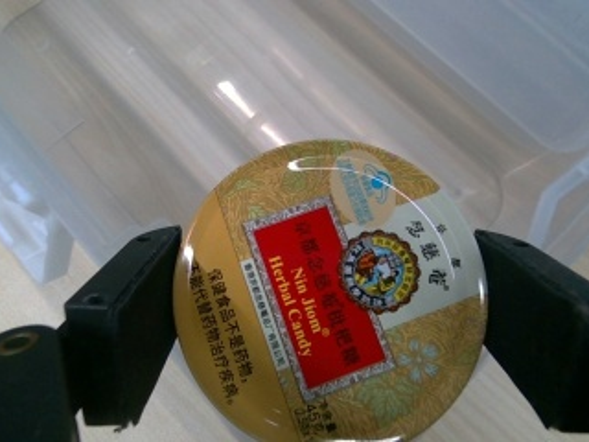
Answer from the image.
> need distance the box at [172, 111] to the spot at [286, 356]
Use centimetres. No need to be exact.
Somewhere around 21 cm.
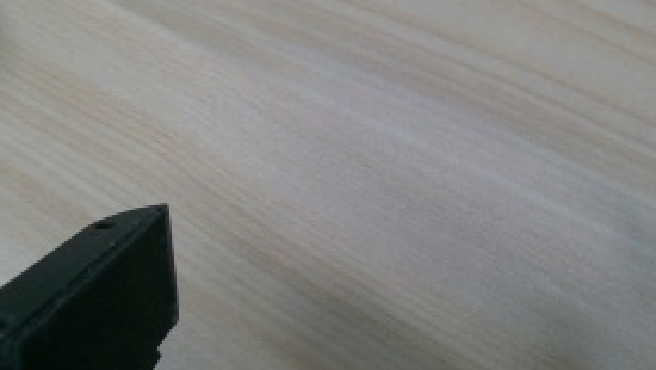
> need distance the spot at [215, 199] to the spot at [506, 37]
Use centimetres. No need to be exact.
Somewhere around 9 cm.
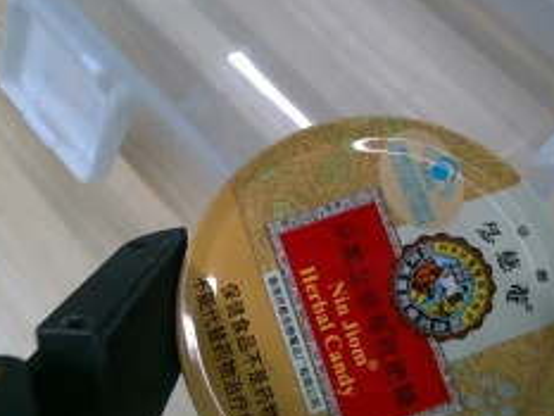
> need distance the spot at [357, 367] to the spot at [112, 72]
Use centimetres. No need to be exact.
Somewhere around 14 cm.
